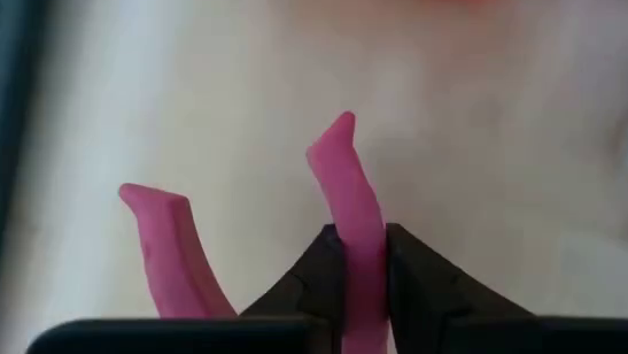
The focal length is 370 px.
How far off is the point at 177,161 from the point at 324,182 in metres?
0.095

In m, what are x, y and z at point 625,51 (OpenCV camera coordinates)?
(0.091, -0.037, 0.105)

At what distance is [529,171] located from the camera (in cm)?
11.4

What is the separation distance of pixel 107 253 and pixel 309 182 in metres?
0.114

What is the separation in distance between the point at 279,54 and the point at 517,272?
11.6 centimetres

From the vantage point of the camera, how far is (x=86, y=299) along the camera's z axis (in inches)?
7.51

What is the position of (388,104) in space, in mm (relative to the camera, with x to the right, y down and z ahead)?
(27, -26, 131)

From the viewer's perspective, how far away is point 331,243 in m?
0.091

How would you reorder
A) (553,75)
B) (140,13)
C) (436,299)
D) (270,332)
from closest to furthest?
(270,332), (436,299), (553,75), (140,13)

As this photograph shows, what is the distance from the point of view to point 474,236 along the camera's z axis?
12.1 centimetres

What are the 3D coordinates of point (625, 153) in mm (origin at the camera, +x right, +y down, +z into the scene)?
(91, -7, 105)

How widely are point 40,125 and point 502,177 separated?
22.3 cm

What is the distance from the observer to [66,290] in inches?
7.73

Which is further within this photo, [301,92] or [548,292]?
[301,92]

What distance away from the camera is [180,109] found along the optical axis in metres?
0.167

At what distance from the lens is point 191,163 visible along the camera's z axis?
0.541 ft

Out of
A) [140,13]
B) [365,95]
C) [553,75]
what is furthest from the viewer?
[140,13]

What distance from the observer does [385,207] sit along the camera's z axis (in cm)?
13.2

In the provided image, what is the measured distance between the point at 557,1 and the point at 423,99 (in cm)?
4.9

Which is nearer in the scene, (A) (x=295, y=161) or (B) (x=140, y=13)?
(A) (x=295, y=161)

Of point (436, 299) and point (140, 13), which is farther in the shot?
point (140, 13)

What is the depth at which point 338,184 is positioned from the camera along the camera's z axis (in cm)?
9.6

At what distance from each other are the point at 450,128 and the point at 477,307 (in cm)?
7.6
